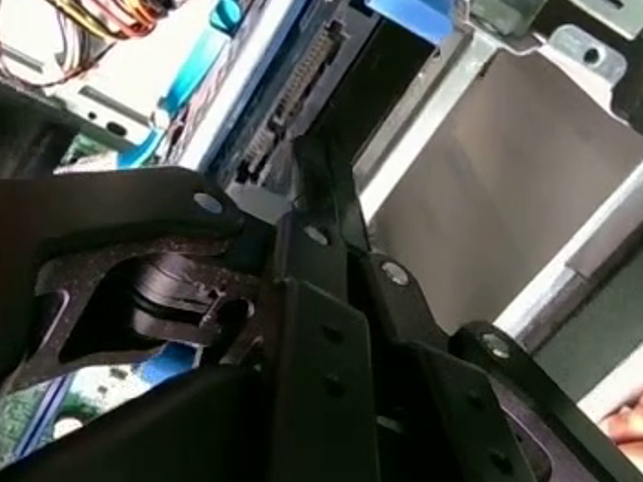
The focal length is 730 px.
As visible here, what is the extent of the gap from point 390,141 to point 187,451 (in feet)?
0.322

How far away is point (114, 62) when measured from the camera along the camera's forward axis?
287 millimetres

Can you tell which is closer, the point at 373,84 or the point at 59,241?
the point at 59,241

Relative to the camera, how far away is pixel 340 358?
9.0 cm

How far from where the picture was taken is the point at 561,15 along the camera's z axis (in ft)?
0.467

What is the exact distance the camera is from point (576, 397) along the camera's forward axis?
170mm

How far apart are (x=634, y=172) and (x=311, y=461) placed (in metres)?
0.106

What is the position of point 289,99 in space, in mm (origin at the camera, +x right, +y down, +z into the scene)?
(-7, -30, 152)

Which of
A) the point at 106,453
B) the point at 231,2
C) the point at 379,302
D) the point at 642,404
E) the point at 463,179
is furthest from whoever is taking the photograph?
the point at 642,404

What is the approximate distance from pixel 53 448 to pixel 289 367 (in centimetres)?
2.7

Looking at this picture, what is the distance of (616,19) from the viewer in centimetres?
13.1

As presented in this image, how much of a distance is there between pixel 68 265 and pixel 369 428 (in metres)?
0.042

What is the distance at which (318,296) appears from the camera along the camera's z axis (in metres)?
0.100

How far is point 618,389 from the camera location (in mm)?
409

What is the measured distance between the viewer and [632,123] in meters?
0.142

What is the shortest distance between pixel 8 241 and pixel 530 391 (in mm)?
80

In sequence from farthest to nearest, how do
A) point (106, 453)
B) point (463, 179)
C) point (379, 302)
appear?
point (463, 179) → point (379, 302) → point (106, 453)

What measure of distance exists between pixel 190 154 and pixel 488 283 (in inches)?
4.14

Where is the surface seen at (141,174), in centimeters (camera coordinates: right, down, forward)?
(-2.8, -1.0, 10.9)

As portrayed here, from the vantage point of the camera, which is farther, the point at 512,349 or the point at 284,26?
the point at 284,26

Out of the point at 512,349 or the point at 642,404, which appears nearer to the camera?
the point at 512,349

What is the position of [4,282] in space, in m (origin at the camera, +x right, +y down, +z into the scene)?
(-0.034, 0.004, 0.076)

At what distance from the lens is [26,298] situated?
7.6 cm
